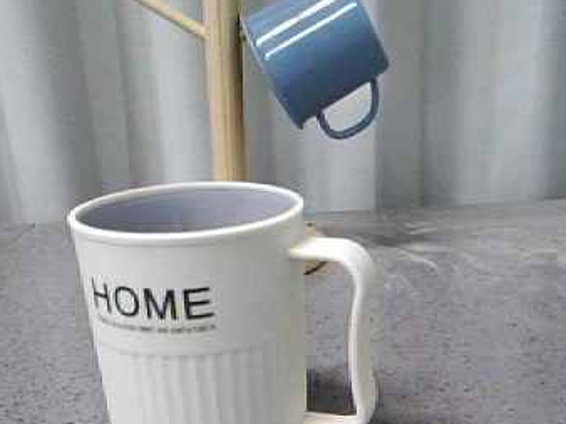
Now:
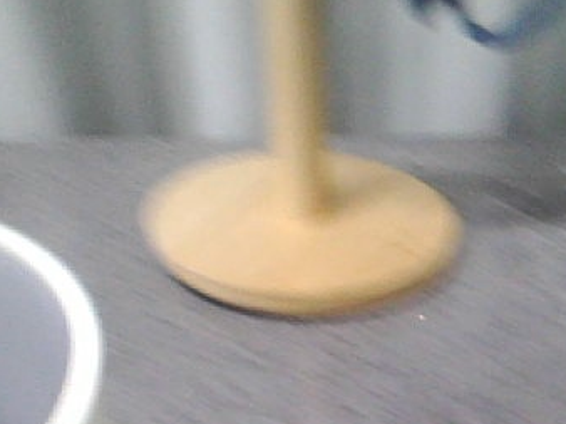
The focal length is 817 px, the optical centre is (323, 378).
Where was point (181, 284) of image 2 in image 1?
hidden
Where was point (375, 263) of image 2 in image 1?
hidden
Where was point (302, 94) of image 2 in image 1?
[227, 162]
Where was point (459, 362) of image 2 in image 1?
[319, 301]
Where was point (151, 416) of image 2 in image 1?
hidden
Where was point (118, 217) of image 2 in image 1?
hidden
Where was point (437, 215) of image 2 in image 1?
hidden
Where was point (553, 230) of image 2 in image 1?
[389, 248]
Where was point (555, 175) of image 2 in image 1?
[398, 225]
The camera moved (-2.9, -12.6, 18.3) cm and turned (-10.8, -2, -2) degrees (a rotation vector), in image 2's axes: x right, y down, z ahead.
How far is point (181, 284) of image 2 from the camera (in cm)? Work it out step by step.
Match in image 1: hidden, so can't triangulate
Estimated depth ≈ 32.1 cm
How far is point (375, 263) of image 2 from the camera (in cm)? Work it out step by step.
Match in image 1: hidden, so can't triangulate
Estimated depth ≈ 29.9 cm
